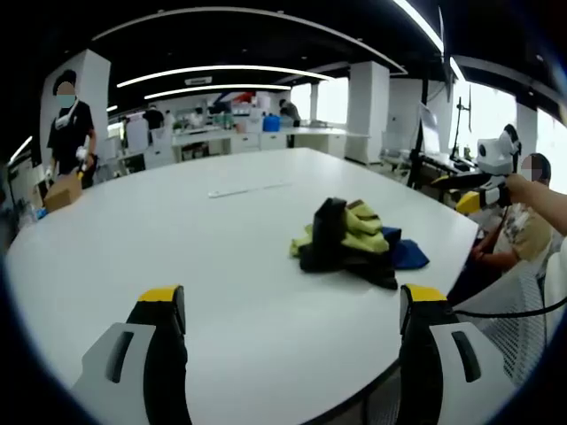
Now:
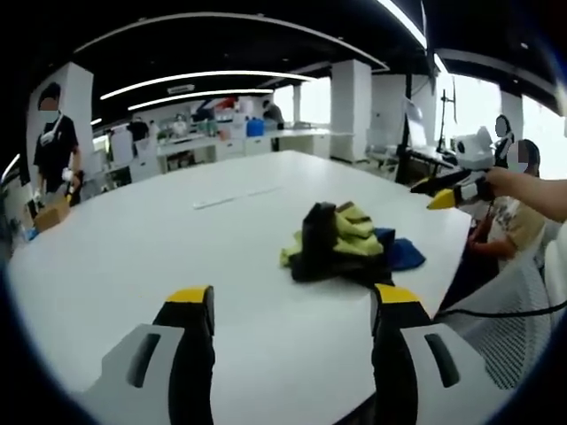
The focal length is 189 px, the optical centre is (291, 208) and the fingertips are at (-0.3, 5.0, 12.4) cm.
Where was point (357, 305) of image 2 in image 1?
[361, 298]
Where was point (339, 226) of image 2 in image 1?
[349, 221]
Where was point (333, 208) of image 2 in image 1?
[343, 204]
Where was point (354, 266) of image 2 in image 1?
[360, 261]
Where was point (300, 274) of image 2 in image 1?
[308, 264]
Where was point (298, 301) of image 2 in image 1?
[305, 291]
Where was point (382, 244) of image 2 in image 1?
[388, 242]
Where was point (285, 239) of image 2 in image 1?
[296, 231]
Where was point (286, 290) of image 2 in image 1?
[294, 281]
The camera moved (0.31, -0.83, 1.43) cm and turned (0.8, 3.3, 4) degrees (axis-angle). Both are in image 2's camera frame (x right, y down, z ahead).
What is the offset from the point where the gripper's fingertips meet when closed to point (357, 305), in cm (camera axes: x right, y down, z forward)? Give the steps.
Match in image 1: (361, 298)
Lens distortion: too large to triangulate
Depth by eye ≈ 23.4 cm
Right of the camera ≈ 9.5 cm
Down from the camera ≈ 13.9 cm
From the fingertips = (right, down, depth) − fingertips = (9.5, 13.9, 23.4) − (-0.3, 5.0, 12.4) = (9.8, 8.9, 11.0) cm
Between the fingers? no
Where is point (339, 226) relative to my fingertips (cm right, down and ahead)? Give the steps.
Match in image 1: (349, 221)
Lens distortion: small
With the camera's turn undone = (349, 221) rotated by (-0.8, -3.3, -4) degrees = (338, 220)
Disparity in y = 220 − 226 = -6 px, too small to triangulate
Depth by eye ≈ 29.6 cm
Right of the camera ≈ 7.8 cm
Down from the camera ≈ 2.8 cm
From the fingertips = (right, down, depth) − fingertips = (7.8, 2.8, 29.6) − (-0.3, 5.0, 12.4) = (8.1, -2.2, 17.2) cm
Between the fingers? no
